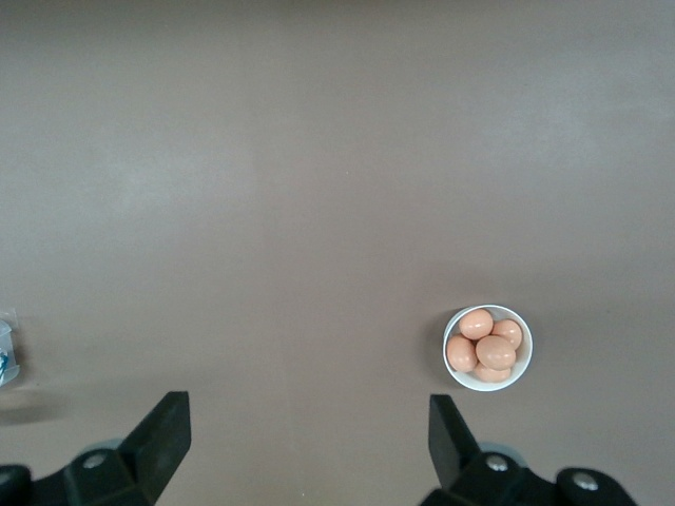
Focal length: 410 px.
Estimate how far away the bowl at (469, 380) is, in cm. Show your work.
True span ≈ 11.3 cm
Edge pixels: (487, 305), (487, 390)
Apparent span = 390 - 305 = 85 px
Distance from the camera = focal length × true span / apparent span = 410 × 11.3 / 85 = 54.5 cm
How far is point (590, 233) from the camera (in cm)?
56.4
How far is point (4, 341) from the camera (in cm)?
57.6
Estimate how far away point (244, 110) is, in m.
0.551
